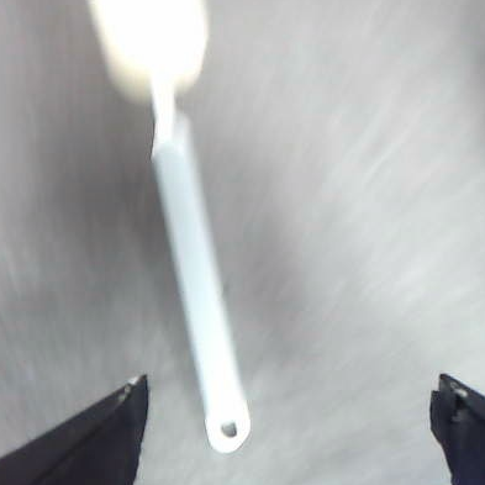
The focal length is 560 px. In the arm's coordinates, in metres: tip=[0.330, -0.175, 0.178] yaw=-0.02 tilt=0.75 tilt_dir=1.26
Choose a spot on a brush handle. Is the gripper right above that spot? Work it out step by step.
Brush handle: pixel (198, 283)
Where the gripper would land: (207, 447)
Error right in the picture ≈ -0.013 m
Error up in the picture ≈ 0.079 m
Picture right, in the arm's axes = (cos(yaw), sin(yaw)) = (cos(-0.02), sin(-0.02)) = (1.000, -0.020)
Picture up, in the arm's axes = (-sin(yaw), cos(yaw)) = (0.020, 1.000)
Move = error right × picture right + error up × picture up = -0.013 × (1.000, -0.020) + 0.079 × (0.020, 1.000) = (-0.011, 0.079) m
Target = tip + move = (0.330, -0.175) + (-0.011, 0.079) = (0.319, -0.096) m
Distance to move = √((-0.011)² + 0.079²) = 0.080 m
Lined up (within 0.02 m)? 0.080 ≥ 0.02, so no
